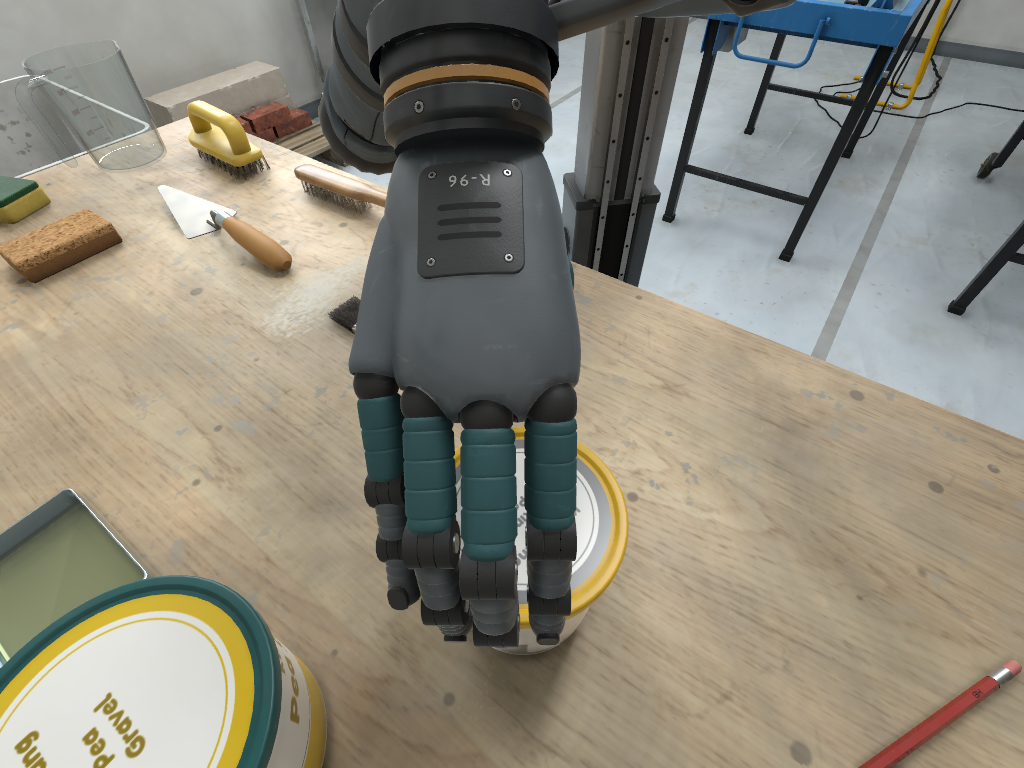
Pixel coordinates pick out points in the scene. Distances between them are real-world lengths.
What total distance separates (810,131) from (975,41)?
6.558 ft

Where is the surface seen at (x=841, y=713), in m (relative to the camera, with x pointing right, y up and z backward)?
(0.202, -0.202, -0.302)

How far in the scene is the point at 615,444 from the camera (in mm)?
431

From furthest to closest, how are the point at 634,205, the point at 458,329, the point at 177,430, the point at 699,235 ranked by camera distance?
the point at 699,235 → the point at 634,205 → the point at 177,430 → the point at 458,329

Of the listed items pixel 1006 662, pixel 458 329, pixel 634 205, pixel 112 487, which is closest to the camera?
pixel 458 329

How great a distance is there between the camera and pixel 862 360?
170.8 cm

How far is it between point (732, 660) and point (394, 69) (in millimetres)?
372

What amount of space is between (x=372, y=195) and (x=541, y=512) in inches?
23.54

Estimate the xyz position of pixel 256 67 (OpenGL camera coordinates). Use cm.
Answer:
(-132.7, 164.4, -255.9)

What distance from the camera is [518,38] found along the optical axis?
0.497ft

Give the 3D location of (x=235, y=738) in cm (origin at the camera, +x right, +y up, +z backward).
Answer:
(-11.7, -15.0, -20.9)

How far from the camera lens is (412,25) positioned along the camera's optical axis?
0.475 feet

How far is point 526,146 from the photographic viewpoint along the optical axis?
0.556 feet

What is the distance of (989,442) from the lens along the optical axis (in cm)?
42.7

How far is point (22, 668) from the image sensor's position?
0.227 metres

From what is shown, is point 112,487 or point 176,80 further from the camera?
point 176,80

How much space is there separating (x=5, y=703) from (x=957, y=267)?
282.4 cm

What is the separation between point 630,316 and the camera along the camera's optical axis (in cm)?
53.8

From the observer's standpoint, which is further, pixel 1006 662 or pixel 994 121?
pixel 994 121

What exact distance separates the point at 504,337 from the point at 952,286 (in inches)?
100.35

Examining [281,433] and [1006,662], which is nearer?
[1006,662]

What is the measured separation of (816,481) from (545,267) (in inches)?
14.39

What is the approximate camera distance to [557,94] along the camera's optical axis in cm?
331.4
